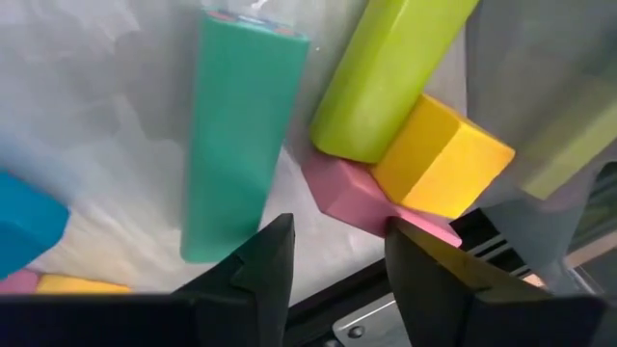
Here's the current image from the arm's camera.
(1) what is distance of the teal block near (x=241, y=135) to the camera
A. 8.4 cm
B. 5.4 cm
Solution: A. 8.4 cm
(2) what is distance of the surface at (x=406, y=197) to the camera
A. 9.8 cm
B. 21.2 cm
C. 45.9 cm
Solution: A. 9.8 cm
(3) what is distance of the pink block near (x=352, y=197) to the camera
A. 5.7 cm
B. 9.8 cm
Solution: B. 9.8 cm
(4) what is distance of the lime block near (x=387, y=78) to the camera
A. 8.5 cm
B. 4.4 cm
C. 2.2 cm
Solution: A. 8.5 cm
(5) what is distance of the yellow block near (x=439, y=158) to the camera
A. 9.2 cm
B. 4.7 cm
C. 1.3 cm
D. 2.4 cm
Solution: A. 9.2 cm
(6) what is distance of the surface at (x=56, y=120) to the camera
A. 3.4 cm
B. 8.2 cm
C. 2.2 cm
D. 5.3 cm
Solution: B. 8.2 cm
